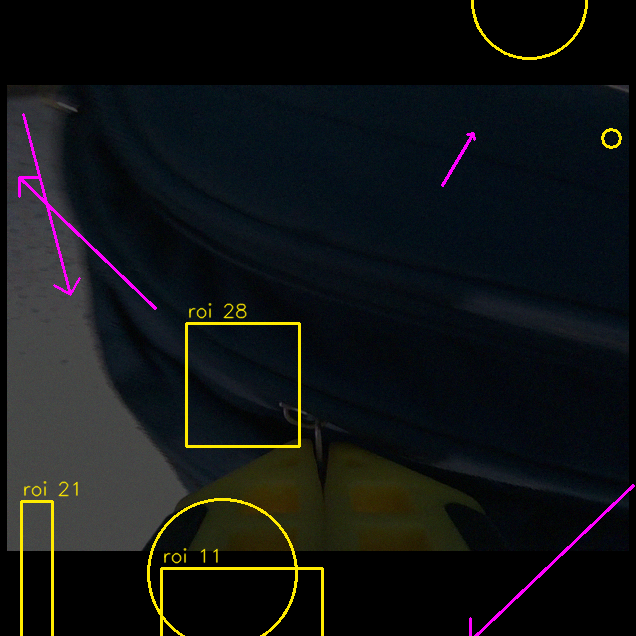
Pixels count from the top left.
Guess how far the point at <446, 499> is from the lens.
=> 63 mm.
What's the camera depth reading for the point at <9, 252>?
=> 235 mm.
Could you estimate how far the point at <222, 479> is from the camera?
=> 71 mm.
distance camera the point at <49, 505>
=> 201 mm.
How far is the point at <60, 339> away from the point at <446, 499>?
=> 232 mm.
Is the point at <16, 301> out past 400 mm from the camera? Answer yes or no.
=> No.
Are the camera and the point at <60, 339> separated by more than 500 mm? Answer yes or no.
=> No.
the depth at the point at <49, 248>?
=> 232 mm.
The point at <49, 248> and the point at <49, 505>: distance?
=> 149 mm.
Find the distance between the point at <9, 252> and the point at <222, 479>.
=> 251 mm.
